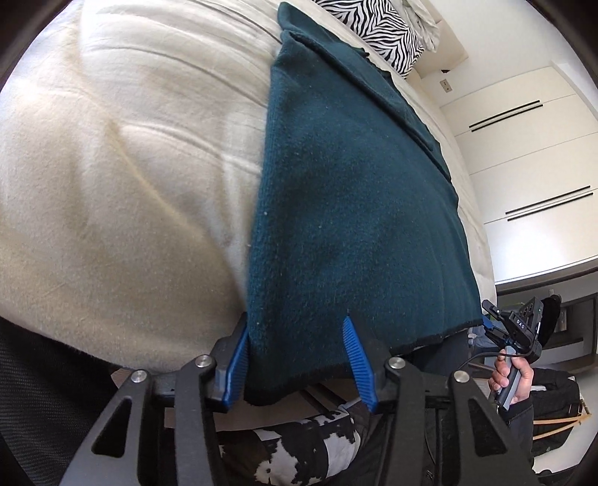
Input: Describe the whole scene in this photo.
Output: A black gripper with blue pads on its fingers is at the edge of a cream-covered bed, where a dark teal piece of fabric is spread out. A zebra-striped item lies at the far end, and white cabinets or drawers with dark handles stand on the right. A person's hand is holding another black device near the right edge.
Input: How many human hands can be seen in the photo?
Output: One hand can be seen.
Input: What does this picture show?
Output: It shows a gripper with blue-padded fingers at the edge of a dark teal cloth laid on a cream-colored bed.
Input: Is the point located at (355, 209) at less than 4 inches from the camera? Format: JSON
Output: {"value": false}
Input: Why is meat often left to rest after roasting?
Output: Resting helps the meat keep more of its juices when it is cut.
